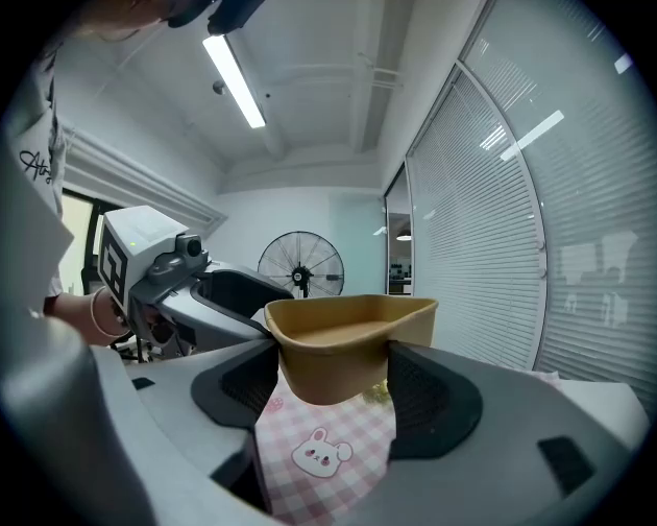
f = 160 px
Operator: If I'm looking through this camera, how far away is the point at (x=440, y=230) in meters? Return JSON.
Robot: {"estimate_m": 1.01}
Operator: Is the point at (x=469, y=332) nearer than 0.39 m to the camera or not? Return JSON.
Robot: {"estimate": false}
Operator: Which one's nearer, the point at (x=418, y=172) or the point at (x=321, y=146)? Return JSON.
Robot: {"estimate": "point at (x=418, y=172)"}
Operator: the point at (x=286, y=143) vs the point at (x=232, y=335), which is further away
Return JSON.
Robot: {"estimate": "point at (x=286, y=143)"}
Operator: Tell me if the point at (x=338, y=162) is nearer to the camera than 2 m. Return JSON.
Robot: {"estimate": false}
